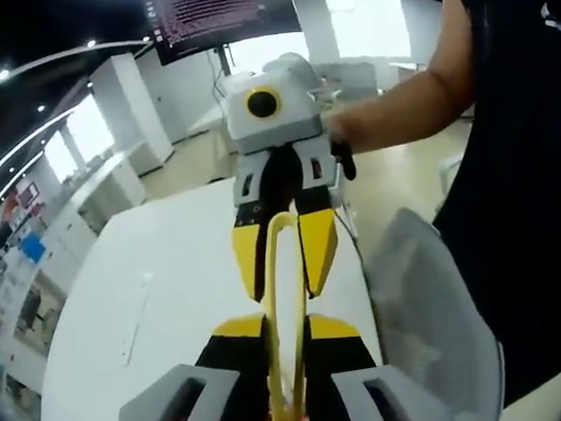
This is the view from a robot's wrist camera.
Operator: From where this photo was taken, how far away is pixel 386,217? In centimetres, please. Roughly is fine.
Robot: 161 centimetres
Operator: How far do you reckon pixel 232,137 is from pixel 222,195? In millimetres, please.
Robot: 656 millimetres
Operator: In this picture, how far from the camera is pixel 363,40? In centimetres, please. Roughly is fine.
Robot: 322 centimetres
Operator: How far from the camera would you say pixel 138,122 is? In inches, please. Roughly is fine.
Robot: 126 inches
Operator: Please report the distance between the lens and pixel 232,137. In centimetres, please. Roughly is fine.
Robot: 17 centimetres
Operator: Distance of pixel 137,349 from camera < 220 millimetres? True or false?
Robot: false
